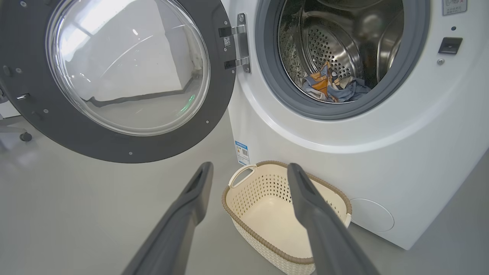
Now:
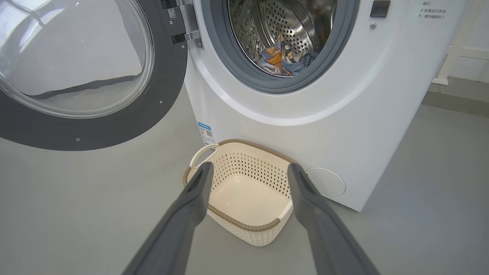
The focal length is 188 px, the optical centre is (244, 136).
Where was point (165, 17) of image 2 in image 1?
[220, 45]
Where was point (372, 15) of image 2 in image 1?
[440, 51]
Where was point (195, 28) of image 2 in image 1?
[245, 54]
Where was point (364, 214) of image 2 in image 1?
[412, 253]
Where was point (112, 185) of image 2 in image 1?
[149, 196]
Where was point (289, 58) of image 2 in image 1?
[335, 84]
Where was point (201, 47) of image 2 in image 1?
[248, 72]
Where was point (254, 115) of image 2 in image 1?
[296, 140]
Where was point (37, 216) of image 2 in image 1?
[79, 220]
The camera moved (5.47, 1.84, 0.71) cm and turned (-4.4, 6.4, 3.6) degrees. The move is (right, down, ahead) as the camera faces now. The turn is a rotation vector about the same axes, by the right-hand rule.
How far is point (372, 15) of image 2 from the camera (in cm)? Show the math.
In image 1: (440, 51)
Lens distortion: too large to triangulate
Depth by eye ≈ 26.2 cm
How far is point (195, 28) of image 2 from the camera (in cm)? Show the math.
In image 1: (245, 54)
Lens distortion: small
Without the rotation = (245, 54) rotated by (4.4, -6.4, -3.6) degrees = (218, 36)
Parallax in x = 218 − 195 = 23 px
Pixels from centre = 218 − 244 = -26 px
Depth = (focal length × move right − pixels from centre × move ahead) / parallax = (188 × 5.47 − (-26) × 0.71) / 23 = (1028.36 − (-18.46)) / 23 = 1046.82 / 23 = 45.5 cm
